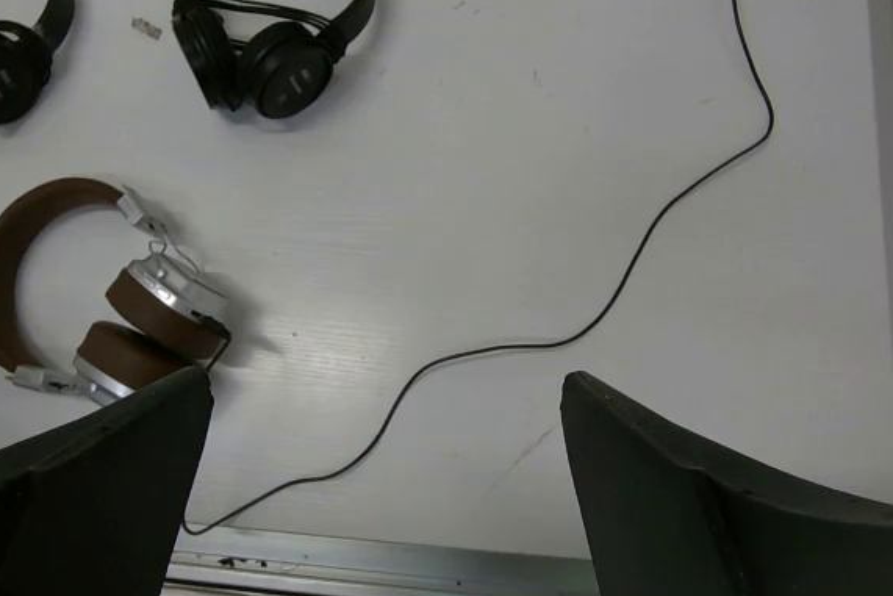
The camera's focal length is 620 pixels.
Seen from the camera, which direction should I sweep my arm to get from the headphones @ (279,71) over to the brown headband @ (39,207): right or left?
Left.
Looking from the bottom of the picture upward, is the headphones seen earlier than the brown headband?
No.
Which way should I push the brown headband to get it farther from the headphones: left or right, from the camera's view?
Left.
